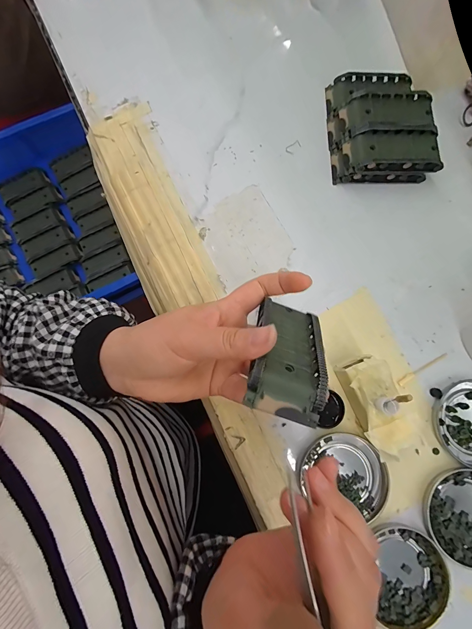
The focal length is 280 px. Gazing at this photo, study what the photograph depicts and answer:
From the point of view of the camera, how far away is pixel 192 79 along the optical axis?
0.354m

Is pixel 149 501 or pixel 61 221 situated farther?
pixel 61 221

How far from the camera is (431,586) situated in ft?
0.818

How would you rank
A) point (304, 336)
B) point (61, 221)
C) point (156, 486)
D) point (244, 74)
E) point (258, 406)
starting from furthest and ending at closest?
point (61, 221)
point (244, 74)
point (156, 486)
point (304, 336)
point (258, 406)

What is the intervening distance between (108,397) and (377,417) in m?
0.231

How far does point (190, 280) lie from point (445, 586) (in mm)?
357

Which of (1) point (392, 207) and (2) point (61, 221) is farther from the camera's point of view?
(2) point (61, 221)

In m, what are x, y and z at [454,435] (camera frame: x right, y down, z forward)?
(0.209, 0.116, 0.273)

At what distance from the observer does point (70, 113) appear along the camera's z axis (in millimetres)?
517

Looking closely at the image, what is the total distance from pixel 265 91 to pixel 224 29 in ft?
0.361

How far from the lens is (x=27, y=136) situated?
0.528 metres

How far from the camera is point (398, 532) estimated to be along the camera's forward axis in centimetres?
25.8

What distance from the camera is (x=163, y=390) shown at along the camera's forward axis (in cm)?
19.8

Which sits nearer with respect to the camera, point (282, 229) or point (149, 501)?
point (149, 501)

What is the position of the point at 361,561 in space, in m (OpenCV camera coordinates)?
(0.056, 0.111, 0.127)

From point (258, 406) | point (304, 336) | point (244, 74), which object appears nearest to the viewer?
point (258, 406)

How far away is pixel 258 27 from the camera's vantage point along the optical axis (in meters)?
0.371

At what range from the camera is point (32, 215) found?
0.558 m

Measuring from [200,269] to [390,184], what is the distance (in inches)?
9.11

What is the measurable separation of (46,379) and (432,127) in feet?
1.433

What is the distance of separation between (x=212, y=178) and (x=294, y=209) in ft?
0.328

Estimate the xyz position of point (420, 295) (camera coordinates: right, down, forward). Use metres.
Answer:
(0.194, -0.020, 0.300)

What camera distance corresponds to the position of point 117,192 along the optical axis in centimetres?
31.9
